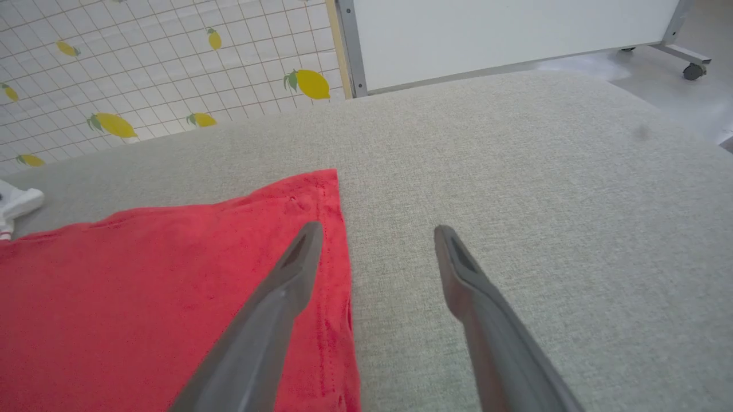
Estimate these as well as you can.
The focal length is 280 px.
does point (437, 137) exceed 10 cm in distance from the camera
A: Yes
B: No

A

what depth is point (370, 312) at
A: 14.5 cm
B: 27.6 cm

A

Which sits in front relative to the camera, point (198, 213) or point (581, 314)?
A: point (581, 314)
B: point (198, 213)

A

